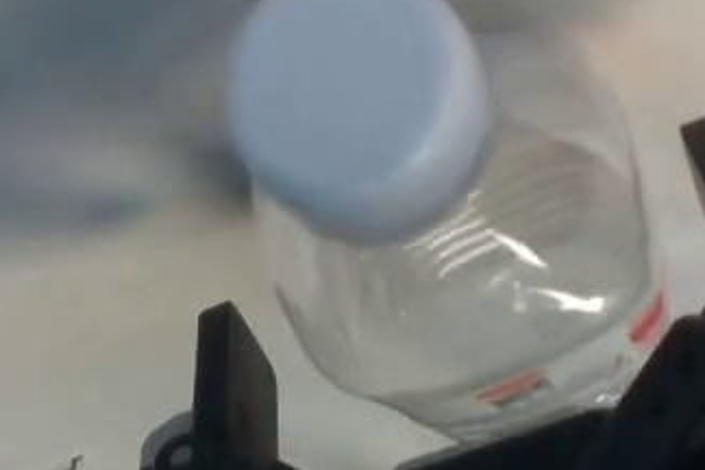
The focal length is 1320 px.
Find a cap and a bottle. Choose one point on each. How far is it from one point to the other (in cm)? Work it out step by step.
Cap: pixel (360, 107), depth: about 16.1 cm
Bottle: pixel (451, 223), depth: about 18.9 cm
Difference across the image: about 1.7 cm
Depth difference = 18.9 - 16.1 = 2.8 cm
Distance = sqrt(difference across the image^2 + depth difference^2) = sqrt(1.7^2 + 2.8^2) = 3.3 cm
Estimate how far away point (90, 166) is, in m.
0.236
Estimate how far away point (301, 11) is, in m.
0.163
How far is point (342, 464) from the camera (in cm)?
62.3
